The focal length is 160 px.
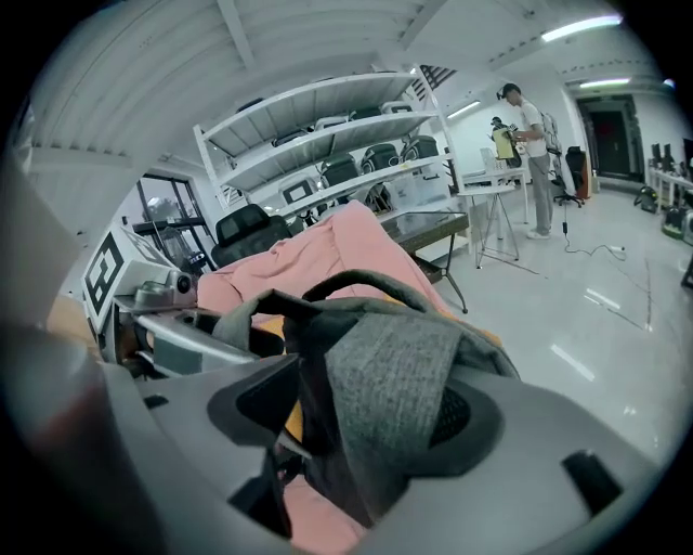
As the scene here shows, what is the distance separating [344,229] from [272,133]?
1677 mm

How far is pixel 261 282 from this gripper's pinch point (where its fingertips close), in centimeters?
46.9

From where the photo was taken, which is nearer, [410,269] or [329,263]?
[410,269]

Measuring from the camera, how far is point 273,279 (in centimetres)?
48.9

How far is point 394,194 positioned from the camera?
172.9cm

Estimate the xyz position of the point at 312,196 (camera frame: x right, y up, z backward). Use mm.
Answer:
(-272, 592, -1125)

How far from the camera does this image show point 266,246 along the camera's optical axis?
3.360 feet

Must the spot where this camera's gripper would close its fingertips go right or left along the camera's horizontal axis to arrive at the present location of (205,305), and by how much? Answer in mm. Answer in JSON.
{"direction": "left", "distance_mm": 473}

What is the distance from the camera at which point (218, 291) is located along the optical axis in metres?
0.477

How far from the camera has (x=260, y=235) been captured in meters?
1.004

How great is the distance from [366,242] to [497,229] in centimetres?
214.0

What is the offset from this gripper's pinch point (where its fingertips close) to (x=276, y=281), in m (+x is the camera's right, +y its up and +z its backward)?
(-0.221, 0.038, -0.382)

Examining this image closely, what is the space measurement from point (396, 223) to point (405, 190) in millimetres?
855

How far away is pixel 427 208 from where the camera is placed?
56.11 inches

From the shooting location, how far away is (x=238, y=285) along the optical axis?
0.491 m

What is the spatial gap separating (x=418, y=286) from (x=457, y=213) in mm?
656

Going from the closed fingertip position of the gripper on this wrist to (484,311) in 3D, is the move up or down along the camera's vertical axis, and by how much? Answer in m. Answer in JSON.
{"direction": "down", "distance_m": 0.191}

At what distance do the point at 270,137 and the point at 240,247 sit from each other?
51.73 inches

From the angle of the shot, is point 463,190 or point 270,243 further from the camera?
point 463,190

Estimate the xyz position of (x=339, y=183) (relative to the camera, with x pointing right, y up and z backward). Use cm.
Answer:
(-8.0, 77.0, -124.6)

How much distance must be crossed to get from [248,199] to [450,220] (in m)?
1.841

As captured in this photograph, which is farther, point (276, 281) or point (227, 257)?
point (227, 257)

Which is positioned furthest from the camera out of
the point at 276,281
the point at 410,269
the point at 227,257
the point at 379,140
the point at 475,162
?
the point at 475,162

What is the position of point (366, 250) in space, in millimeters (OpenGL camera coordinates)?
(49, 72, -452)

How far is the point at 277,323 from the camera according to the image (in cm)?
43.8

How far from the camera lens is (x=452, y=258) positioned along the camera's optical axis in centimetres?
164.6

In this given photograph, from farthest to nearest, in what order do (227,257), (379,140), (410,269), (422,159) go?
1. (379,140)
2. (422,159)
3. (227,257)
4. (410,269)
